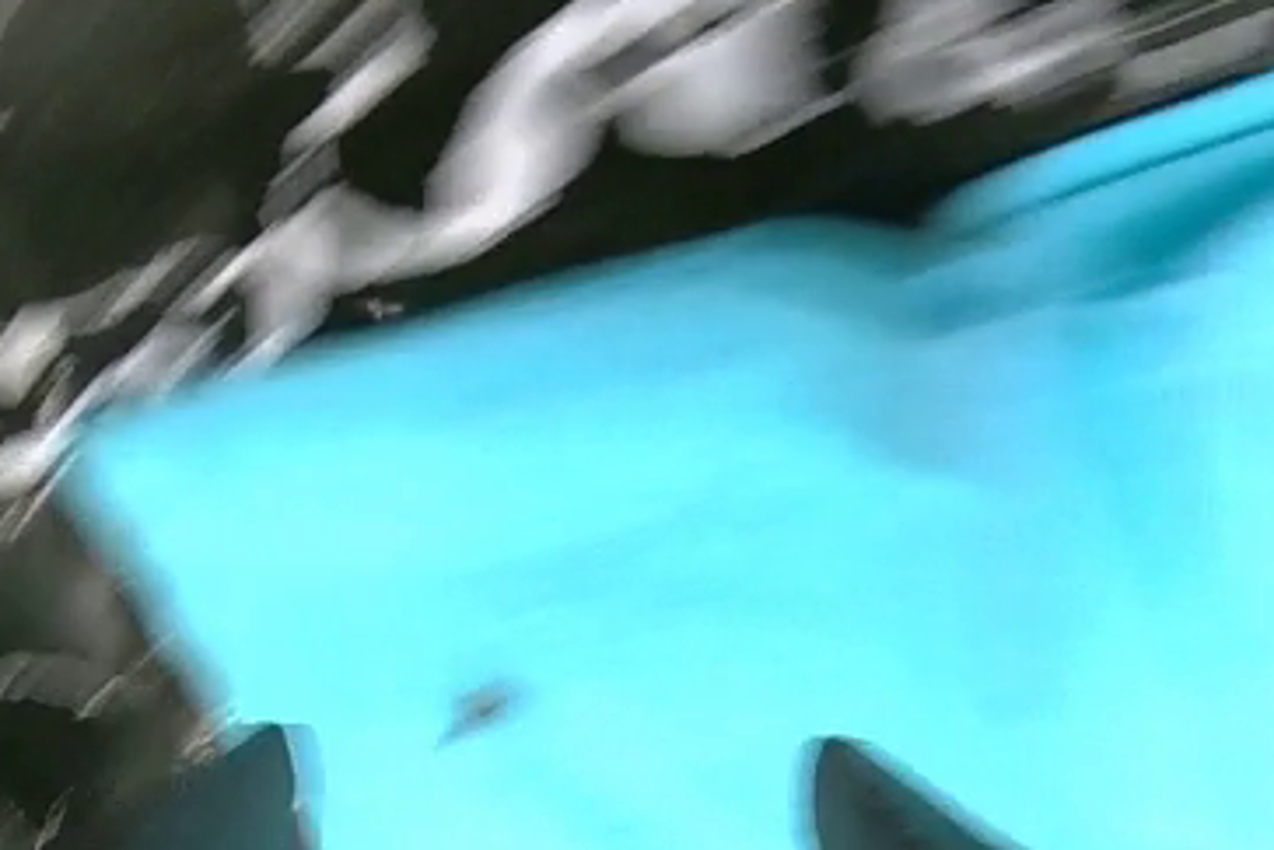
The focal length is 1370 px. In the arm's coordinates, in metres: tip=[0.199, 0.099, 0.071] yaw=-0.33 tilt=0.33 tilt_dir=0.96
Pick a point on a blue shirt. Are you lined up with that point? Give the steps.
Blue shirt: pixel (1125, 543)
Going straight down, the gripper lands at: (518, 503)
Error right in the image ≈ 0.095 m
Error up in the image ≈ -0.009 m
Image right, in the arm's axes = (cos(yaw), sin(yaw)) = (cos(-0.33), sin(-0.33)) = (0.946, -0.324)
Image up, in the arm's axes = (-sin(yaw), cos(yaw)) = (0.324, 0.946)
Move = error right * image right + error up * image up = 0.095 * (0.946, -0.324) + (-0.009) * (0.324, 0.946) = (0.087, -0.039) m
Goal = tip + move = (0.199, 0.099) + (0.087, -0.039) = (0.286, 0.060) m
Length of the move = sqrt(0.087^2 + (-0.039)^2) = 0.095 m
Lined up (within 0.02 m)? 0.095 >= 0.02, so no
